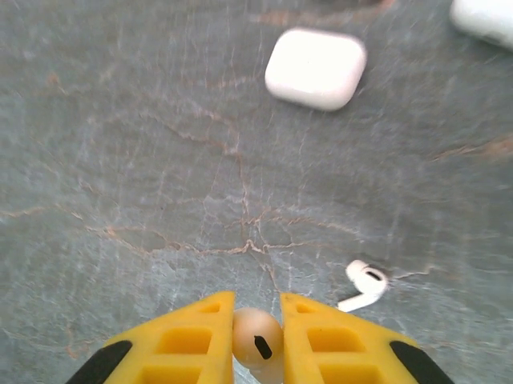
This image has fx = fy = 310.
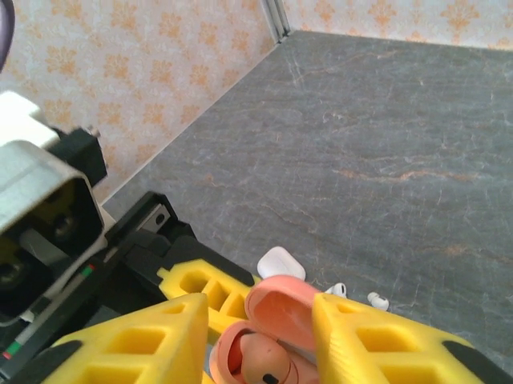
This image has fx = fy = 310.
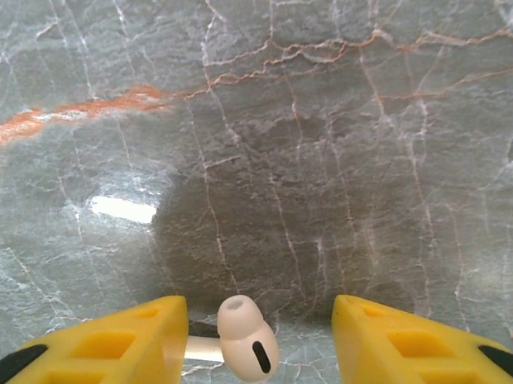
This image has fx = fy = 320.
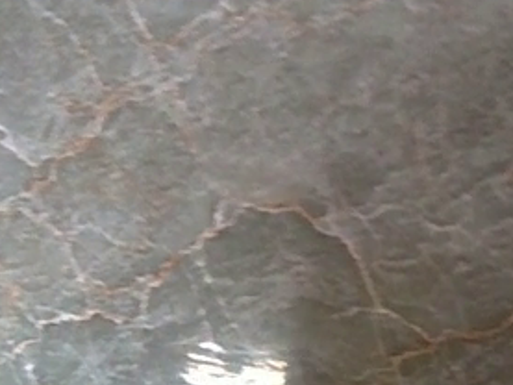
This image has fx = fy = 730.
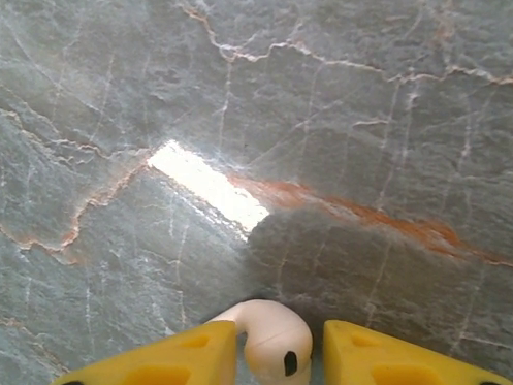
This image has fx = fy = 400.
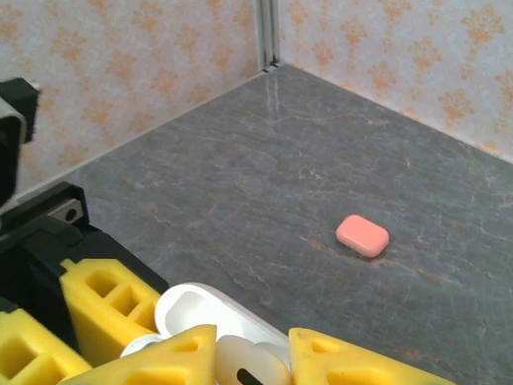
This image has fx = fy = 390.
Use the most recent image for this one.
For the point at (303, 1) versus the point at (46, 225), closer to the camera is the point at (46, 225).
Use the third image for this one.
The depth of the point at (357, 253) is 8.5cm.
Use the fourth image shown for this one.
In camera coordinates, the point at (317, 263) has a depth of 9.5cm.
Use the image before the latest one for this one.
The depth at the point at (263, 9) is 8.2cm.
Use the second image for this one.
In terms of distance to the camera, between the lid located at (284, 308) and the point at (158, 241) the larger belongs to the point at (158, 241).
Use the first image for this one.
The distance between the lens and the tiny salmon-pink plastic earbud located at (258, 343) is 8.8cm.
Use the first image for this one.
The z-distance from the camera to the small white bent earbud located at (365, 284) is 16.6cm.
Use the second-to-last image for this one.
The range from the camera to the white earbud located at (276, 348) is 8.6cm.
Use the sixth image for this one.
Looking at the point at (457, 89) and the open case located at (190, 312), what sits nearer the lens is the open case located at (190, 312).
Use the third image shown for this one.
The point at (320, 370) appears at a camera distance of 10.0cm.
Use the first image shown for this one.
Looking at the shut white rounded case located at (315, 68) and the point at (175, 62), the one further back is the point at (175, 62).
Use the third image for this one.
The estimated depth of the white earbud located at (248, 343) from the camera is 8.5cm.
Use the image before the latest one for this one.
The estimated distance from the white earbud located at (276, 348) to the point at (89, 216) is 6.2cm.
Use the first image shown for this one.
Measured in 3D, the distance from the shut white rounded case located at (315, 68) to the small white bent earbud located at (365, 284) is 12.7cm.
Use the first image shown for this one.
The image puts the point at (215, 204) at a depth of 22.1cm.
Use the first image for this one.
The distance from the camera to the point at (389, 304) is 17.0cm.
